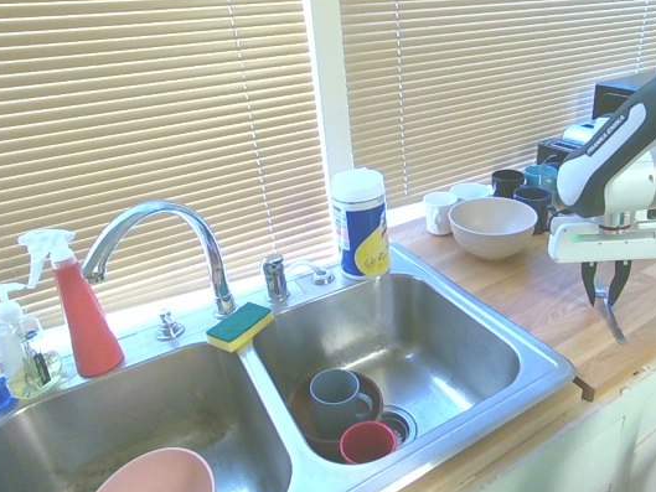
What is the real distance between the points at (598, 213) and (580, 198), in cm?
4.0
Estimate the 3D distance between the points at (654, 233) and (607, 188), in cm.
23.9
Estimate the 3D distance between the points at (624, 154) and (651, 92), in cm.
7.9
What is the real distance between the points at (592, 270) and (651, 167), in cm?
25.2
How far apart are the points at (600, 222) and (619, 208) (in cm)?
12.2
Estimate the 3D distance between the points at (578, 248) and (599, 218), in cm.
6.6
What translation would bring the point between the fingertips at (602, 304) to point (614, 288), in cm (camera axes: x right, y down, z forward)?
1.6, -3.2, -1.5
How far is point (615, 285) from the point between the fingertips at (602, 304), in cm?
4.5
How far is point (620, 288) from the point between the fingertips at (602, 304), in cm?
4.8
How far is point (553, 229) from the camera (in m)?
0.833
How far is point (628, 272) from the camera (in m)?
0.850
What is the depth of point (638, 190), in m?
0.662
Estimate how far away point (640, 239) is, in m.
0.820
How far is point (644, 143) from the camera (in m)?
0.557
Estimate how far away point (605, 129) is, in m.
0.607
